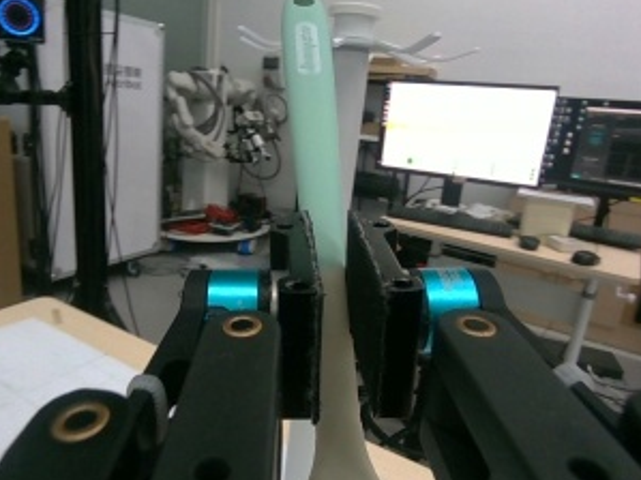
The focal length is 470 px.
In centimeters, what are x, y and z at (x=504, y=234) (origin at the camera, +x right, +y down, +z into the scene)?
(61.8, -1.8, 163.3)

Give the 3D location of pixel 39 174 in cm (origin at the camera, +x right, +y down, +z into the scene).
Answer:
(-105.0, -24.4, 164.7)

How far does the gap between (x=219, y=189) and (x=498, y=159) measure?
83.20 inches

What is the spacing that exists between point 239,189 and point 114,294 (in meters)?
1.576

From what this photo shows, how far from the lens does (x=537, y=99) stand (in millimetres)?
1698

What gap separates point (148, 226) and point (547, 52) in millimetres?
2370

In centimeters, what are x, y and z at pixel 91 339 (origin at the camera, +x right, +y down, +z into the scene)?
(-36.6, 15.9, 71.4)

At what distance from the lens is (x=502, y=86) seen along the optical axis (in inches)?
68.45

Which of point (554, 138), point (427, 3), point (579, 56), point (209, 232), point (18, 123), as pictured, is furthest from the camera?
point (209, 232)

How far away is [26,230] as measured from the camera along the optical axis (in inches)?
83.14

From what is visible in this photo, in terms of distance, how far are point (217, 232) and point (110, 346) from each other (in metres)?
2.484

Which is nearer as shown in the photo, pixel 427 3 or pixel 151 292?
pixel 151 292

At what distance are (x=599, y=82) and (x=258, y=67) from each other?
2104 millimetres

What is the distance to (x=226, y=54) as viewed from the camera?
3377mm

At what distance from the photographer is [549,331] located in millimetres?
2358

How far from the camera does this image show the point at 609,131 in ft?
5.527

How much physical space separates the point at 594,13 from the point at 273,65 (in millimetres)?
1982

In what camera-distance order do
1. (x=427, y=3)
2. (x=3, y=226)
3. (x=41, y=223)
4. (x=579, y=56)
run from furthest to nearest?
1. (x=427, y=3)
2. (x=579, y=56)
3. (x=3, y=226)
4. (x=41, y=223)

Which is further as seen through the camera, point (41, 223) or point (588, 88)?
point (588, 88)

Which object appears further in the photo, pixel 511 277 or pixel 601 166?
pixel 511 277

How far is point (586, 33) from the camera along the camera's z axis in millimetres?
2300

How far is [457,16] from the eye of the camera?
255.6 cm

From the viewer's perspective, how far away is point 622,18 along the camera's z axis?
2228 mm
